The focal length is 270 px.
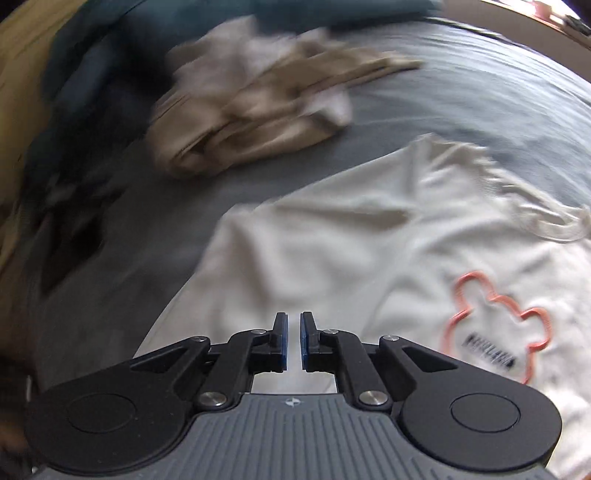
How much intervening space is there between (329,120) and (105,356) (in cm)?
39.2

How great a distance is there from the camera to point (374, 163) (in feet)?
0.900

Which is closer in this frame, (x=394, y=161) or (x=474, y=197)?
(x=474, y=197)

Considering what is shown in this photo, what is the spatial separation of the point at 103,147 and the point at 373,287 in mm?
637

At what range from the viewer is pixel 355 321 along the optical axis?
0.615 ft

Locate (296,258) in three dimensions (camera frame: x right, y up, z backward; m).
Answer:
(0.001, -0.002, -0.228)

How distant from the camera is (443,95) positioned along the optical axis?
0.326 metres

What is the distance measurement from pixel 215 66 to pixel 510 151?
0.429 m

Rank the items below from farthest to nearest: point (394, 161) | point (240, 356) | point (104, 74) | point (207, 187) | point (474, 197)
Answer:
point (104, 74)
point (207, 187)
point (394, 161)
point (474, 197)
point (240, 356)

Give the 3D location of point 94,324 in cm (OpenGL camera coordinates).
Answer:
(-22.8, -7.8, -24.8)

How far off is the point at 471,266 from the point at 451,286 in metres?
0.028

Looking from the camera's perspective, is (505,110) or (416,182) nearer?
(416,182)

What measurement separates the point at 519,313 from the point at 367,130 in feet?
0.875

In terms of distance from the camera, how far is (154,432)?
0.042 metres

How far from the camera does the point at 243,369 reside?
0.239 ft

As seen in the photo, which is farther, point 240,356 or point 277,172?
point 277,172

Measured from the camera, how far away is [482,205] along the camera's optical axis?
0.217m

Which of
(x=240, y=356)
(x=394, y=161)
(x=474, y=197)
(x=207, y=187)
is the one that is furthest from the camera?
(x=207, y=187)

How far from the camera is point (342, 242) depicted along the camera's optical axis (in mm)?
228

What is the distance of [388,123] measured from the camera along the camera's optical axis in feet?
1.015

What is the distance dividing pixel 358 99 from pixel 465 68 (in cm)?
27.6

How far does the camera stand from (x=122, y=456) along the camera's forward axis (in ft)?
0.110

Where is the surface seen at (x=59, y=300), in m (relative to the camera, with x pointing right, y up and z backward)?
(-0.328, -0.062, -0.278)
